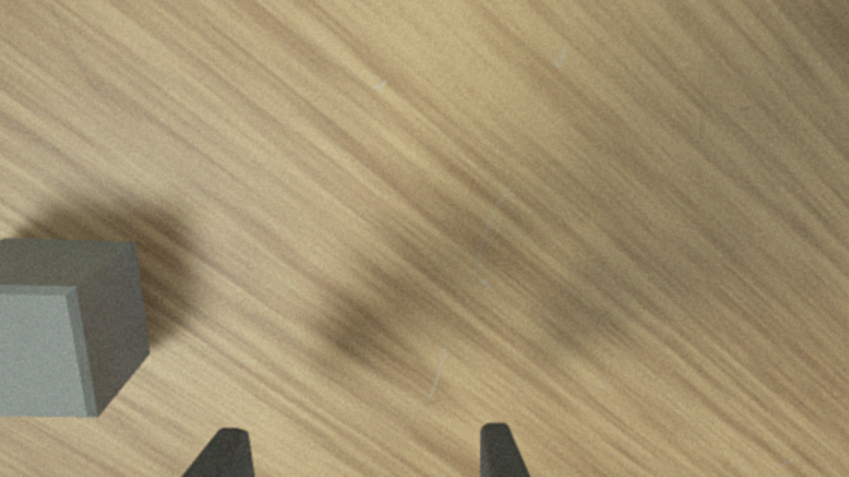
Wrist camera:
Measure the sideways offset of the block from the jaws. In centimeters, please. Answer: 4.6 left
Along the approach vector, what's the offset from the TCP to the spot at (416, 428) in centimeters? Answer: 2.3
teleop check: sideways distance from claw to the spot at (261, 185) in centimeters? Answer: 1.8 left
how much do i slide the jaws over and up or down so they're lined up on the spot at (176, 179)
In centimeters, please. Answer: 3.2 left, 3.8 up
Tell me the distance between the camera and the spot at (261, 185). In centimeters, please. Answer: 10.2
